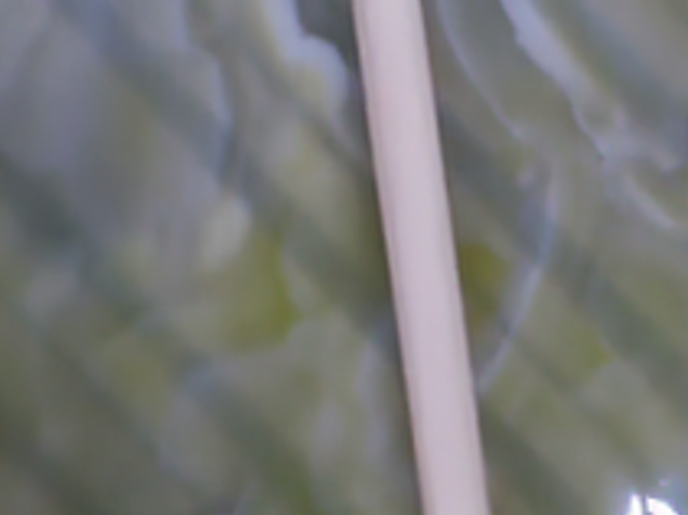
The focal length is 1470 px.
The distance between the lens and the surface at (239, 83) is 33.8cm.
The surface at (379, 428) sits 34.1cm from the camera.
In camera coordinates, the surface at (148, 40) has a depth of 33.9cm.
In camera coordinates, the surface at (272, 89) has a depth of 33.8cm.
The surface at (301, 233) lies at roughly 34.0cm from the camera.
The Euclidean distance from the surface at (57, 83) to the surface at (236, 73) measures 4.1cm.
